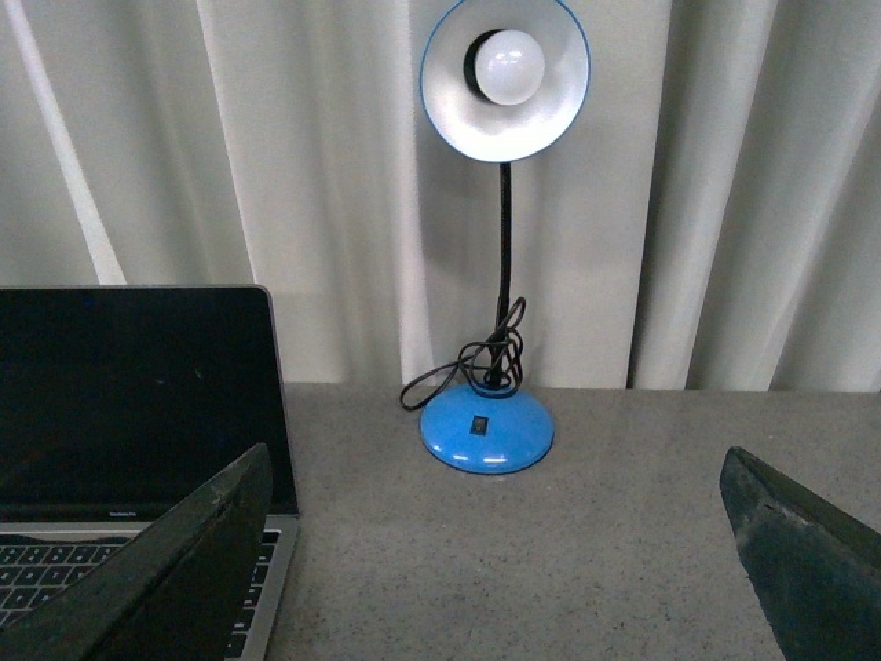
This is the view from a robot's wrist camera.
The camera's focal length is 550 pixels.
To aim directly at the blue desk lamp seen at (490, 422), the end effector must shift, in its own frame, down.
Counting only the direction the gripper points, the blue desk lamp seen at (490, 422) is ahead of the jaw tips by 35.0 cm.
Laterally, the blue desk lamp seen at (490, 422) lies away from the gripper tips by 3.9 cm to the right.
